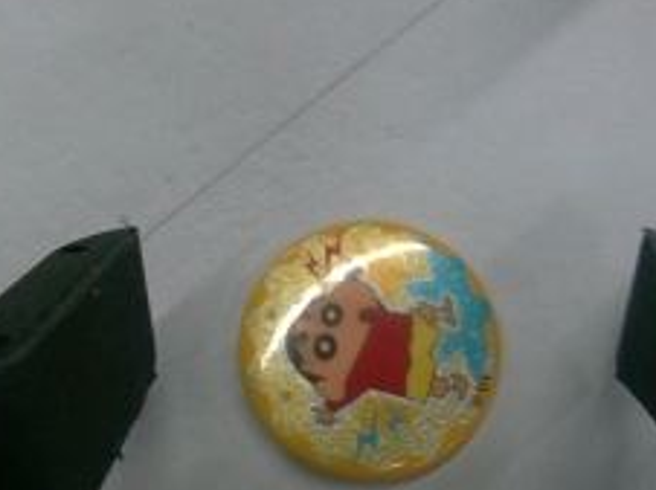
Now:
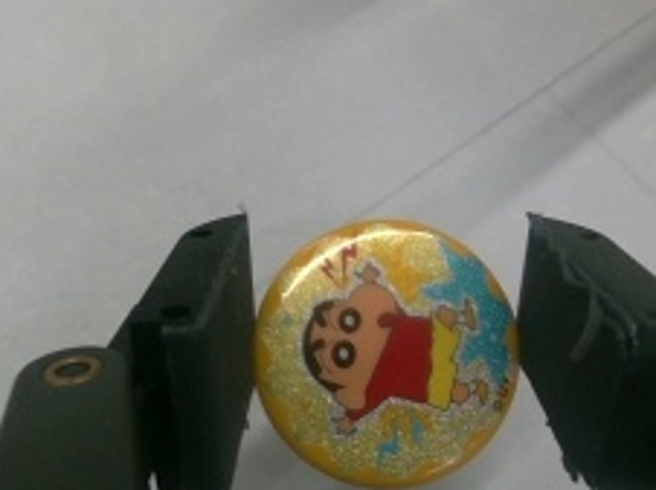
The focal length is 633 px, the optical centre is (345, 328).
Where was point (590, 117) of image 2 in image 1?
out of view
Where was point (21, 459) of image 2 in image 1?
on the gripper
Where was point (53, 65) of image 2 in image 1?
out of view
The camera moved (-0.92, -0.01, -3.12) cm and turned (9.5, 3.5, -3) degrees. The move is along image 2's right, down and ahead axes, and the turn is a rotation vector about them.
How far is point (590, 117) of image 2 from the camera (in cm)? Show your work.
In image 1: out of view, so can't triangulate
Depth by eye: about 16.8 cm
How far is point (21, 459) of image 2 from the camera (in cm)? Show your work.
In image 1: it moves with the camera, so can't triangulate
Depth by eye: about 6.2 cm
